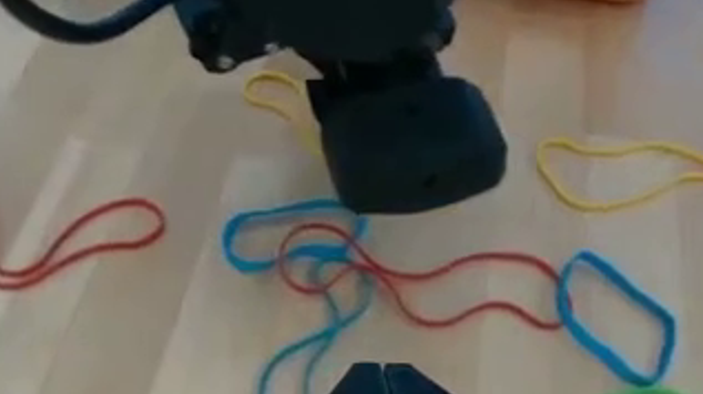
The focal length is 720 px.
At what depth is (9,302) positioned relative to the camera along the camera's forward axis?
0.33m

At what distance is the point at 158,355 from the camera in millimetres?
315

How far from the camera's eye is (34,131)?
394 millimetres

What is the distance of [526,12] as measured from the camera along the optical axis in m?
0.48

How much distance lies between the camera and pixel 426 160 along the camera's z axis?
264 millimetres

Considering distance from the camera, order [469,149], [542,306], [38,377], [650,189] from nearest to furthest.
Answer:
[469,149]
[38,377]
[542,306]
[650,189]

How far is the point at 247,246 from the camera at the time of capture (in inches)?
13.99

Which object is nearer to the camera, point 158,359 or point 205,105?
point 158,359

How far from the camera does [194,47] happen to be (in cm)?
28.0

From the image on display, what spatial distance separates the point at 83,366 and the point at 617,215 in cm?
27.5

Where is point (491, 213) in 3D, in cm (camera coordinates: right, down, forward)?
(7.1, 1.0, 37.8)

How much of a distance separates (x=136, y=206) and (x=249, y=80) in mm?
108

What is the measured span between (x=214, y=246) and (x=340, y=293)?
68 millimetres

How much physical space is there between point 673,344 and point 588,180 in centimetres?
9.9

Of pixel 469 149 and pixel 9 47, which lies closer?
pixel 469 149

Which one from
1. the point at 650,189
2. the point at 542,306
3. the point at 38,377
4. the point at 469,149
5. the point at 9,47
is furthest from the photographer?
the point at 9,47

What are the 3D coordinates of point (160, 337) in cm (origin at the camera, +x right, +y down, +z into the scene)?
(-8.8, 6.5, 32.1)

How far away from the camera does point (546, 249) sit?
36.6 cm

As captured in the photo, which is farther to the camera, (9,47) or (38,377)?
(9,47)

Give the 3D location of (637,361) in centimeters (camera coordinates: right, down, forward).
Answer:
(12.9, 7.6, 33.0)

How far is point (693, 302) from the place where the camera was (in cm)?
35.1

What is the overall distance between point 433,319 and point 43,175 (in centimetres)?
21.8
